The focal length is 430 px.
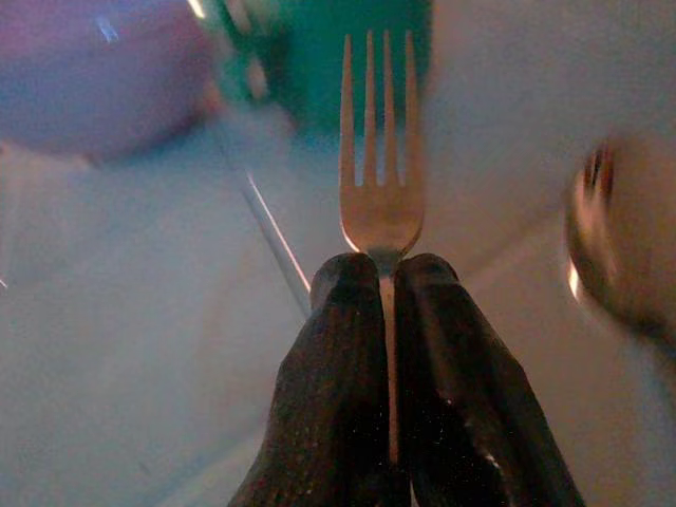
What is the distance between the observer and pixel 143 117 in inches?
7.36

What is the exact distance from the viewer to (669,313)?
0.107m

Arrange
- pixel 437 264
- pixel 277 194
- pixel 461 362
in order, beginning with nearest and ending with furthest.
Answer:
pixel 461 362
pixel 437 264
pixel 277 194

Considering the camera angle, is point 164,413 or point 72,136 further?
point 72,136

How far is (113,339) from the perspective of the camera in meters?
0.134

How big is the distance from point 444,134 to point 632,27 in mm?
140

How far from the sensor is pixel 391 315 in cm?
8.8

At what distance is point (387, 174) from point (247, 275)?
0.191 ft

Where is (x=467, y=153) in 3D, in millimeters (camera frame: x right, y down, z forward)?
(53, -37, 170)

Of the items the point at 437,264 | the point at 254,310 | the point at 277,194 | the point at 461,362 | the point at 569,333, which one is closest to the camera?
the point at 461,362

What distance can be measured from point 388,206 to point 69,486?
0.107m

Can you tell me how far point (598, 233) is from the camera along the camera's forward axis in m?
0.129

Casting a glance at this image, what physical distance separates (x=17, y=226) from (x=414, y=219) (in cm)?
16.9

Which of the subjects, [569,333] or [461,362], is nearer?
[461,362]

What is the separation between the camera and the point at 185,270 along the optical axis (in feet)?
0.492

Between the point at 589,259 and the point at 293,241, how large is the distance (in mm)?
94

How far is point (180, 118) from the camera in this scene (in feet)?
0.658

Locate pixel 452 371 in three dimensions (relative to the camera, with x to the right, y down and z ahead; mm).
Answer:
(17, 18, 61)

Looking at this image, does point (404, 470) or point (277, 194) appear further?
point (277, 194)

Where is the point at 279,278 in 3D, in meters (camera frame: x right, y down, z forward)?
(-0.018, 0.010, 0.141)

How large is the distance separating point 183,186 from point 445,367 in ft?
0.500

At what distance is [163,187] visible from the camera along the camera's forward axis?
185 millimetres

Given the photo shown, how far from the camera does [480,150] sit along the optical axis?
17.1cm
